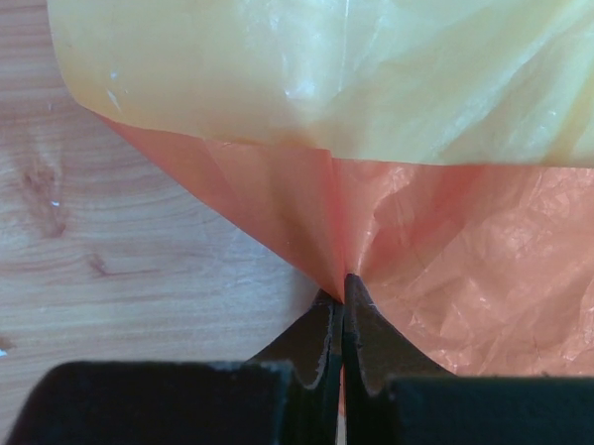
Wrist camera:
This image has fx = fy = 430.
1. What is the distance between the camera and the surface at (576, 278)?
About 150 millimetres from the camera.
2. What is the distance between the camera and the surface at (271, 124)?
About 151 millimetres from the camera.
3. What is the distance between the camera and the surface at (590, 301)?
About 150 millimetres from the camera.
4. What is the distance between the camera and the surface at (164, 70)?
About 149 millimetres from the camera.
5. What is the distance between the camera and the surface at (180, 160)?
About 146 millimetres from the camera.
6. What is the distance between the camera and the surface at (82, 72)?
About 153 millimetres from the camera.
